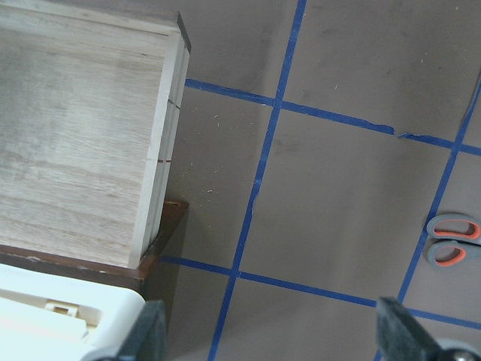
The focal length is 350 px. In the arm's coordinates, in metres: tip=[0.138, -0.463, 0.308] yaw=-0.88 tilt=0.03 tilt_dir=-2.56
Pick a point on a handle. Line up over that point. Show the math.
Handle: at (470, 236)
Spot straight below the gripper: (253, 195)
Error right in the image ~ 0.289 m
Error up in the image ~ -0.064 m
Image right, in the arm's axes = (cos(yaw), sin(yaw)) = (cos(-0.88), sin(-0.88)) = (0.637, -0.771)
Image up, in the arm's axes = (-sin(yaw), cos(yaw)) = (0.771, 0.637)
Move = error right * image right + error up * image up = 0.289 * (0.637, -0.771) + (-0.064) * (0.771, 0.637) = (0.135, -0.264) m
New position = tip + move = (0.138, -0.463) + (0.135, -0.264) = (0.273, -0.727) m
Length of the move = sqrt(0.135**2 + (-0.264)**2) = 0.297 m
Lined up before the move (within 0.02 m)? 0.297 >= 0.02, so no
